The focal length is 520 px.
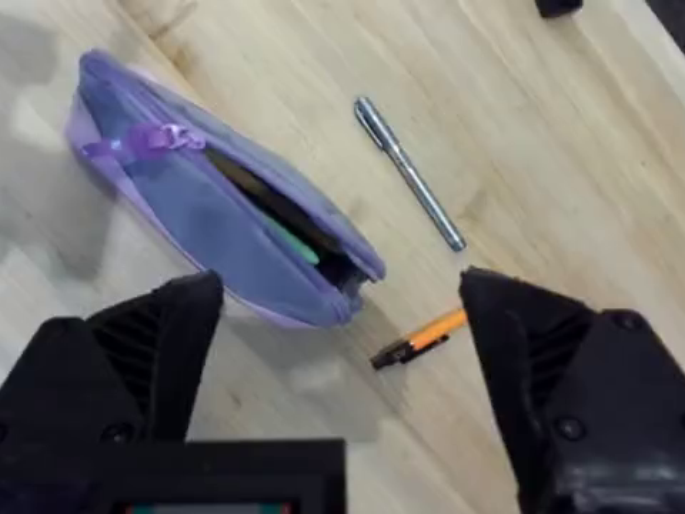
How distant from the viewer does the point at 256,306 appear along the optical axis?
0.345 meters

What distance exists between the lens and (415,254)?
409 millimetres

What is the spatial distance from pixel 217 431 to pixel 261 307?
91mm

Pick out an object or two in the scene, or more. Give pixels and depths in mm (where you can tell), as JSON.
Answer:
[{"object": "bag", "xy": [210, 220], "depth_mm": 298}, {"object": "silver pen", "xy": [410, 176], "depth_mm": 408}, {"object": "table", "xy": [4, 359]}]

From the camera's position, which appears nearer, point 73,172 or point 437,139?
point 73,172

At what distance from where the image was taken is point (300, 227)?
30.7 centimetres

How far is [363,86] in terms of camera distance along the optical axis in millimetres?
410

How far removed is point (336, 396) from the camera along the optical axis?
37.9 centimetres

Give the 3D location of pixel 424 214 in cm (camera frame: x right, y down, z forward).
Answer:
(6.5, -3.4, 41.4)

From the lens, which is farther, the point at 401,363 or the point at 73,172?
the point at 401,363

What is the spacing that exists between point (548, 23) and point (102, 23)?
0.374 m

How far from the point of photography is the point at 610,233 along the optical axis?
1.529 ft

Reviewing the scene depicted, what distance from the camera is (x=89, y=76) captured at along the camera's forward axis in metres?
0.294

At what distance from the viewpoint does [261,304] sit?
0.339 metres

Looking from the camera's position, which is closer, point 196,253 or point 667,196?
point 196,253

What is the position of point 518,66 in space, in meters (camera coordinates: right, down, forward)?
(0.154, -0.167, 0.455)

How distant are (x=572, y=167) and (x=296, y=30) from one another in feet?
0.869

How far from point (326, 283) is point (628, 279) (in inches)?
12.20
